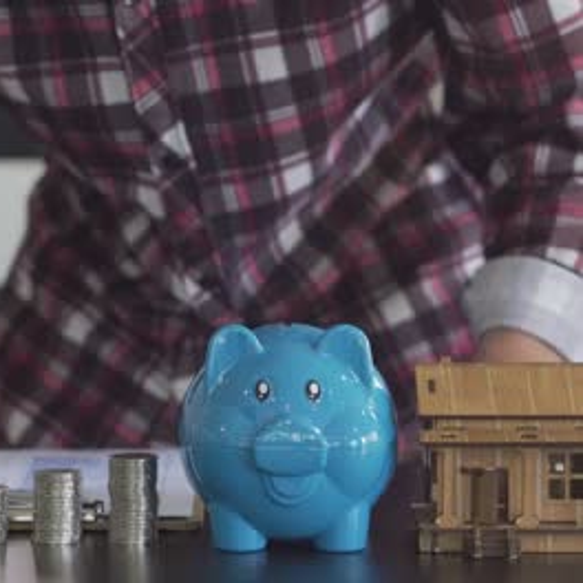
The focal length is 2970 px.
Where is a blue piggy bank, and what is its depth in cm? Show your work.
Location: (288, 436)
Edges: (283, 325), (294, 537)
Size in the image = √((294 − 283)² + (537 − 325)²) = 212 px
Actual size ≈ 10.6 cm
Distance = focal length × actual size ÷ size in the image = 2970 × 10.6 ÷ 212 = 148.5 cm
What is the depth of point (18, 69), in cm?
192.1
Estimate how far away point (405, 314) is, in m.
2.025
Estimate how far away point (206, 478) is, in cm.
149.3
